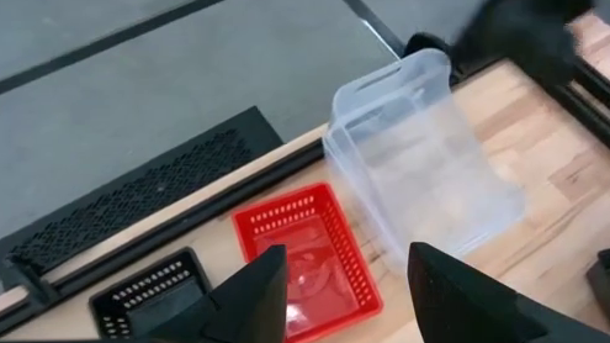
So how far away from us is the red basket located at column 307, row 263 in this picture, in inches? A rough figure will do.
Around 18 in
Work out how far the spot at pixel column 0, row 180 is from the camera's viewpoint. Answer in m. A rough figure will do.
Around 1.50 m
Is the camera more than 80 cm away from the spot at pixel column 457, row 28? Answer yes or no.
Yes
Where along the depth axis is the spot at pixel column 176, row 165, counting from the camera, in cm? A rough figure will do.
Around 85 cm
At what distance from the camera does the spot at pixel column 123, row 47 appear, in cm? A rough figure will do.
Around 181 cm
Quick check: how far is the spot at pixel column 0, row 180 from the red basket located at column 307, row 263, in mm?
Around 1553 mm
